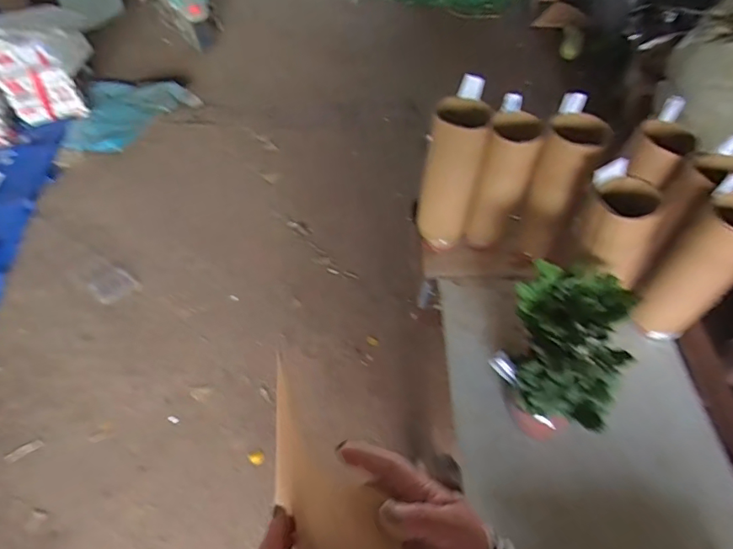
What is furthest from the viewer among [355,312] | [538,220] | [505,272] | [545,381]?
[355,312]

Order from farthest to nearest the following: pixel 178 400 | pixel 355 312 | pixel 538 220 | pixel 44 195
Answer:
1. pixel 44 195
2. pixel 355 312
3. pixel 178 400
4. pixel 538 220

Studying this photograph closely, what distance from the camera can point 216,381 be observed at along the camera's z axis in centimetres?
155.1

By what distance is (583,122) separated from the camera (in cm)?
101.5

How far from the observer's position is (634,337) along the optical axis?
47.55 inches

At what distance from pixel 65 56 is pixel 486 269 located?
2.208 m

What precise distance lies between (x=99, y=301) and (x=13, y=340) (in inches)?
11.21

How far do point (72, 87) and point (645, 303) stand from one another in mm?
2654

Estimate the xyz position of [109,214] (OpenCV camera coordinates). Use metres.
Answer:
(-1.056, -0.247, 2.034)

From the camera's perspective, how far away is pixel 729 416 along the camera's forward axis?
3.713ft

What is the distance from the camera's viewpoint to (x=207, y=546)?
1.265m

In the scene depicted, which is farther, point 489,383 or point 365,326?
point 365,326

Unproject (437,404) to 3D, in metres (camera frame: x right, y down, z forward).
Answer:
(0.235, 0.430, 1.638)

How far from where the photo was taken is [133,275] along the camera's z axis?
1865 mm

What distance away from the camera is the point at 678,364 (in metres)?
1.205

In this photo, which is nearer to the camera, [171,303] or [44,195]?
[171,303]

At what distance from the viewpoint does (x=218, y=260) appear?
6.160 feet

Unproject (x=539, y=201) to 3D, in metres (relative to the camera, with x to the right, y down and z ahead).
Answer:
(0.413, -0.174, 1.184)

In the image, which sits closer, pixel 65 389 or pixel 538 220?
pixel 538 220

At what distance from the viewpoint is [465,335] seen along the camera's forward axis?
3.895 feet

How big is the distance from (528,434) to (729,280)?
1.818 ft

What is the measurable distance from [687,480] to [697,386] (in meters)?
0.280

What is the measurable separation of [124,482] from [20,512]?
0.830ft
